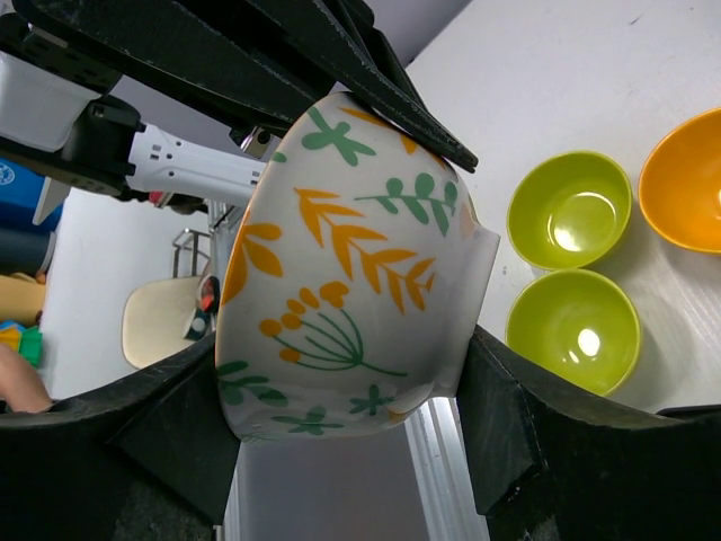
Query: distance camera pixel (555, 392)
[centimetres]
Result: 8.2 cm, roughly.
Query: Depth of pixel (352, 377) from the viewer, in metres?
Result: Roughly 0.105 m.
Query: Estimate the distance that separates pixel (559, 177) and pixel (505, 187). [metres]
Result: About 0.085 m.
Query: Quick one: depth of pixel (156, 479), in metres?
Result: Maybe 0.078 m.
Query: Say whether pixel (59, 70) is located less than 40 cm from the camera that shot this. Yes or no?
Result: yes
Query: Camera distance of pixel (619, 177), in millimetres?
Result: It's about 380 mm away.
